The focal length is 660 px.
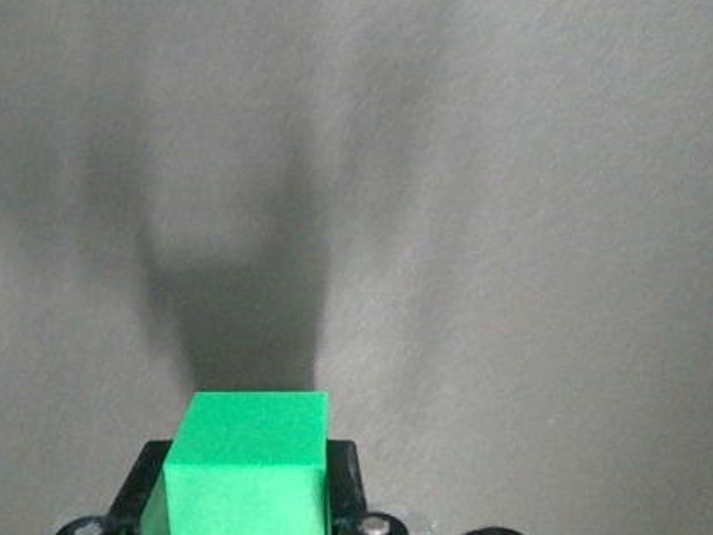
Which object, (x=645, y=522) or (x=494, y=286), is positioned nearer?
(x=494, y=286)

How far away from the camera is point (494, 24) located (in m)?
0.174

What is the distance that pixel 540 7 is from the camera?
17.4 centimetres

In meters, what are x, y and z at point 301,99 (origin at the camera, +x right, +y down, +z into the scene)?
(-0.015, -0.045, 0.174)

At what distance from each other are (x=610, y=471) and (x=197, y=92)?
17.3 centimetres

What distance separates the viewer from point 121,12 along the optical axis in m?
0.161

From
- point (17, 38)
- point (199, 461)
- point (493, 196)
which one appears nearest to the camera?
point (199, 461)

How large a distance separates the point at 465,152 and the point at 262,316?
0.074 metres

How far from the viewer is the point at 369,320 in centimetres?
19.5

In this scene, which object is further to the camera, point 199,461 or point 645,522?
point 645,522

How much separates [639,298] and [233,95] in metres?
0.131

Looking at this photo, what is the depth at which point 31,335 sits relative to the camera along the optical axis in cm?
18.5

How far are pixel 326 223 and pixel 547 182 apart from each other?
0.062m

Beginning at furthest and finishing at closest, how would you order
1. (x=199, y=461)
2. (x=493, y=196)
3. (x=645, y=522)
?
1. (x=645, y=522)
2. (x=493, y=196)
3. (x=199, y=461)

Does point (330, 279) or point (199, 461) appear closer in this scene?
point (199, 461)

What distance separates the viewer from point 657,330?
0.206 metres

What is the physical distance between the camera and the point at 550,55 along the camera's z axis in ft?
0.583

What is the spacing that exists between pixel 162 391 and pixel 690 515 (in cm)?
17.8

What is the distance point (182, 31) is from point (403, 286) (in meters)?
0.092

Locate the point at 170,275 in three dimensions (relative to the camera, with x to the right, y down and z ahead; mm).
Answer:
(-53, 2, 184)

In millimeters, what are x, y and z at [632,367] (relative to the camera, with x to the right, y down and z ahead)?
(84, 30, 209)

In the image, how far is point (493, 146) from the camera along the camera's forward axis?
183mm

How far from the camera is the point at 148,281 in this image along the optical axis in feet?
0.603
